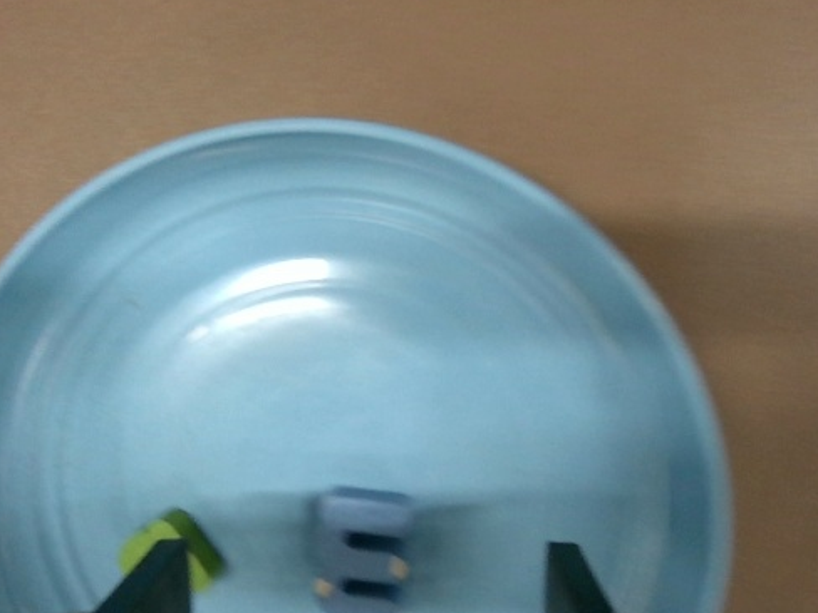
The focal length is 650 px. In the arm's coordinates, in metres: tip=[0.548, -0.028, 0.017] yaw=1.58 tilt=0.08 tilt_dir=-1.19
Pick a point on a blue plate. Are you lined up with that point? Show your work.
Blue plate: pixel (280, 312)
Where the gripper would land: (372, 561)
Error right in the picture ≈ -0.024 m
Error up in the picture ≈ 0.067 m
Picture right, in the arm's axes = (cos(yaw), sin(yaw)) = (cos(1.58), sin(1.58)) = (-0.009, 1.000)
Picture up, in the arm's axes = (-sin(yaw), cos(yaw)) = (-1.000, -0.009)
Move = error right × picture right + error up × picture up = -0.024 × (-0.009, 1.000) + 0.067 × (-1.000, -0.009) = (-0.067, -0.025) m
New position = tip + move = (0.548, -0.028) + (-0.067, -0.025) = (0.481, -0.053) m
Distance to move = √((-0.067)² + (-0.025)²) = 0.072 m
Lined up (within 0.02 m)? 0.072 ≥ 0.02, so no
